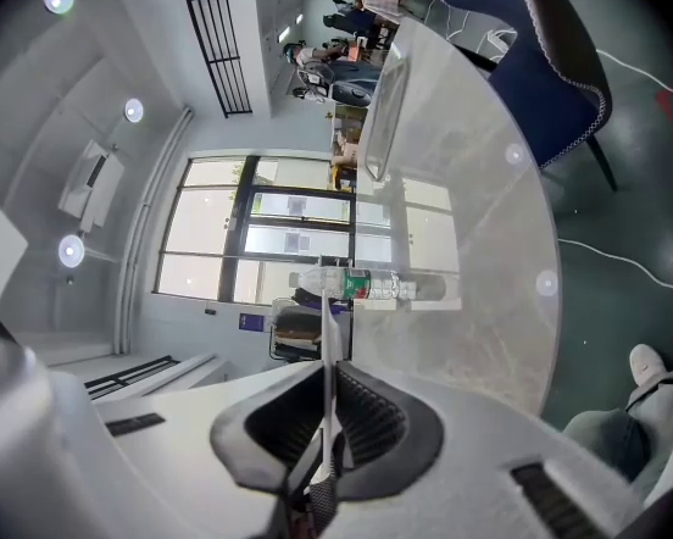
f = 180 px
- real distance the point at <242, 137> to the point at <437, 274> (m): 5.14
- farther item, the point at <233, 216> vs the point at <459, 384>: point at <233, 216>
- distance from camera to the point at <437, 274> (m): 0.25
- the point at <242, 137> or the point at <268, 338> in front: point at <268, 338>
